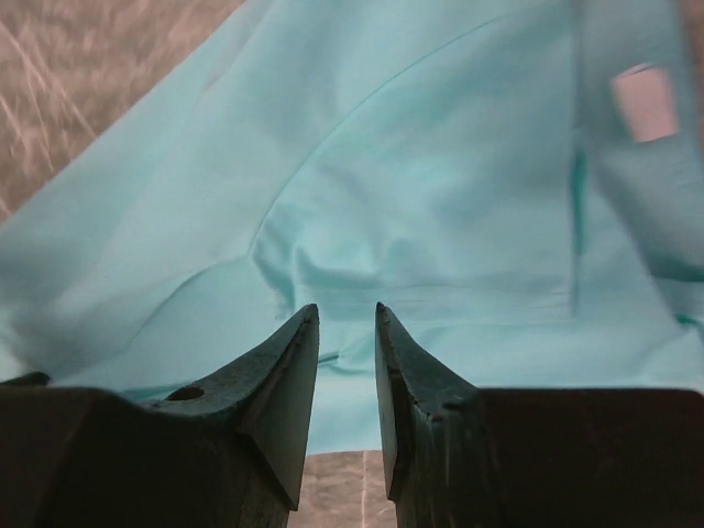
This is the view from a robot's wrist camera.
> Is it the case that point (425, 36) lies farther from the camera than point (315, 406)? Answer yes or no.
No
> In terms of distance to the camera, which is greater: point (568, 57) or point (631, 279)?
point (631, 279)
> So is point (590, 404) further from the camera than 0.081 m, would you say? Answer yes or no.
No
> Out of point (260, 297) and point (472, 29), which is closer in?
point (472, 29)
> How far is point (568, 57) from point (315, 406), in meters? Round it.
0.25
